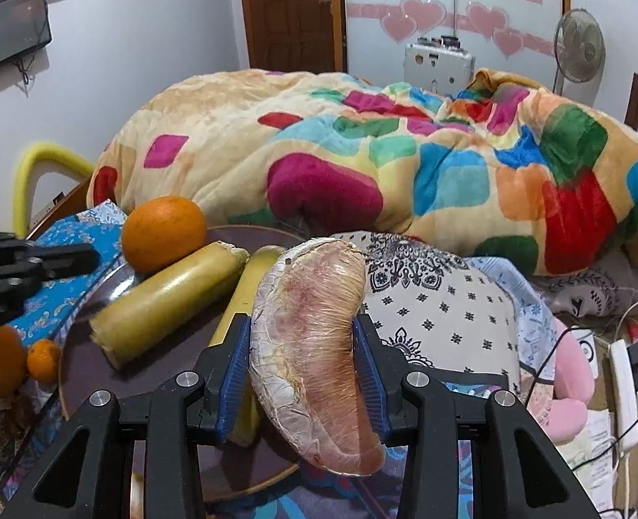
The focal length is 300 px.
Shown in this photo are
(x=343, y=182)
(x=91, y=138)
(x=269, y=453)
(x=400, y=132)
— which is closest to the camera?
(x=269, y=453)

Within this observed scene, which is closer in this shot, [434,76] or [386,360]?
[386,360]

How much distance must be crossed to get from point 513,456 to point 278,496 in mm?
109

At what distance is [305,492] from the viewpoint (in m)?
0.108

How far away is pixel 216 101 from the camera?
59.4 centimetres

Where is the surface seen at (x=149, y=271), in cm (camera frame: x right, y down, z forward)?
(-11.0, 0.8, 17.2)

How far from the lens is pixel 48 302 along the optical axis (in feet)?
0.634

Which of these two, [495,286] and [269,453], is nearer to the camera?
[269,453]

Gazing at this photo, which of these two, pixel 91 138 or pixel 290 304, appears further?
pixel 91 138

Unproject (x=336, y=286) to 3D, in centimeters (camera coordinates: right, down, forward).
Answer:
(0.7, 1.1, 11.9)

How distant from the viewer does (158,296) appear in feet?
0.496

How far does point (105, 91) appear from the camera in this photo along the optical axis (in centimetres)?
102.8

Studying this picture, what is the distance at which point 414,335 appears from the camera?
16.2 cm

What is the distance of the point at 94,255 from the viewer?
0.498 feet

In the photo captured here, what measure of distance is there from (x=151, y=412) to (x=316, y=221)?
1.115 ft

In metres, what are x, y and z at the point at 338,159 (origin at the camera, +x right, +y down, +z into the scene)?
(0.028, -0.137, 0.396)

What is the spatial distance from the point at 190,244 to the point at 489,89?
0.959 m

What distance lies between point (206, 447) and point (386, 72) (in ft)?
6.544

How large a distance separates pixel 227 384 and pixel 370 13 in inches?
79.11

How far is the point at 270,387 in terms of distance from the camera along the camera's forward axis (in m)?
0.099

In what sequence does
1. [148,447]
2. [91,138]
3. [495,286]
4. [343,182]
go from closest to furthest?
[148,447], [495,286], [343,182], [91,138]

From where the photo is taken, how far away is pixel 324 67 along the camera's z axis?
2.124 meters

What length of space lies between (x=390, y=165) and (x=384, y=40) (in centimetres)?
161.8
